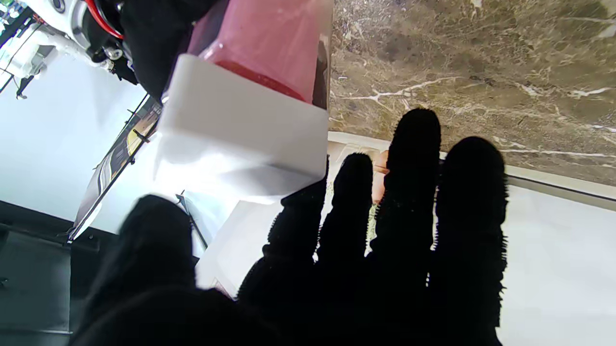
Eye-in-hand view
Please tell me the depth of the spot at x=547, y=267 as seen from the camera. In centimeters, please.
Roughly 43.1 centimeters.
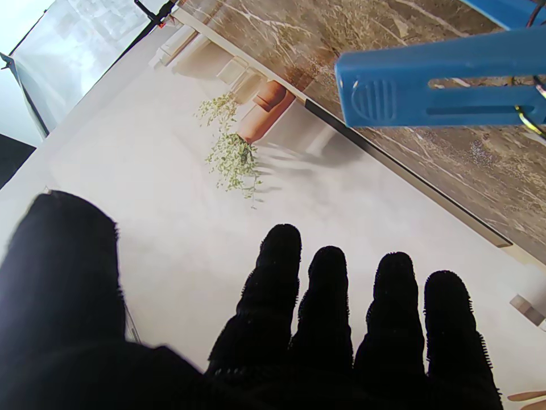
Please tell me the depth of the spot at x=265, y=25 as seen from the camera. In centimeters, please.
Roughly 43.6 centimeters.
